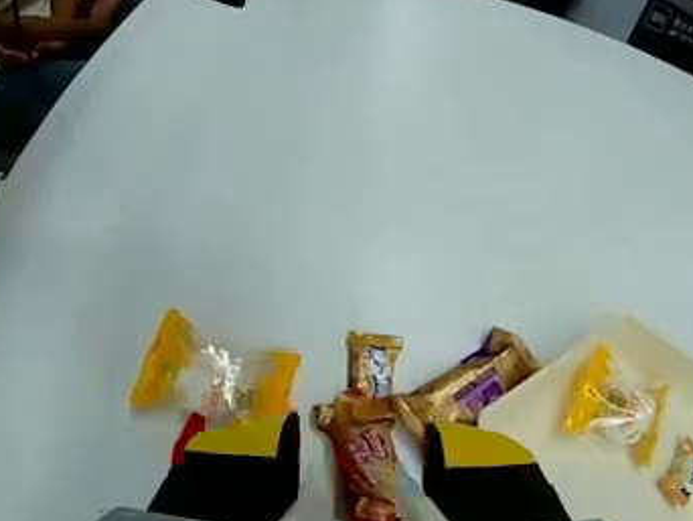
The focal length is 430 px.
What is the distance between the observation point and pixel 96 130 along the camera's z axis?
27.3 cm

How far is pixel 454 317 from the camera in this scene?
233mm

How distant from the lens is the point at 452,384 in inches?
7.74

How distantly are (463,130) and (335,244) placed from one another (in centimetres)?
15.3

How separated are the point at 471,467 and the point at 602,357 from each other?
0.162 metres

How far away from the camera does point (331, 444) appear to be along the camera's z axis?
0.621 feet

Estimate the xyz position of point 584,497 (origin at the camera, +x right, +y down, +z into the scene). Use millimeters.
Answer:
(125, 130, 177)

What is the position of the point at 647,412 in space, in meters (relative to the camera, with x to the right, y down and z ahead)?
(0.164, 0.089, 0.183)

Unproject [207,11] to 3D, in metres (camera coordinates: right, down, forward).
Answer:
(-0.149, -0.259, 0.378)

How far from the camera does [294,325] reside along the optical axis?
21.9 cm

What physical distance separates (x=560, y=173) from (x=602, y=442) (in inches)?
8.36

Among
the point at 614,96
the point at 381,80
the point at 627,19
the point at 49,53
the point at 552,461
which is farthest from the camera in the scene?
the point at 627,19

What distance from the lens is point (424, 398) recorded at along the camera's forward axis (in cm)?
19.4

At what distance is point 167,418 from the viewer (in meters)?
0.184

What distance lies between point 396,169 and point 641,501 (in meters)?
0.270

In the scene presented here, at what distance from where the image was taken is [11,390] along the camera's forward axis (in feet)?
0.564

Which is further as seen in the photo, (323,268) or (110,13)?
(110,13)

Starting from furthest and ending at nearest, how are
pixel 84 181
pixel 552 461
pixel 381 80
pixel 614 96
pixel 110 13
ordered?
1. pixel 110 13
2. pixel 614 96
3. pixel 381 80
4. pixel 84 181
5. pixel 552 461

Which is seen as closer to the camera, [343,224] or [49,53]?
[343,224]

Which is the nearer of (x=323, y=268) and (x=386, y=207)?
(x=323, y=268)

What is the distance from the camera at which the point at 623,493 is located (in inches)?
6.99

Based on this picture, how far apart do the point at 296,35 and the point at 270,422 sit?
36.8 centimetres

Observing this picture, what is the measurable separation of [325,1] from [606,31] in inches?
80.70
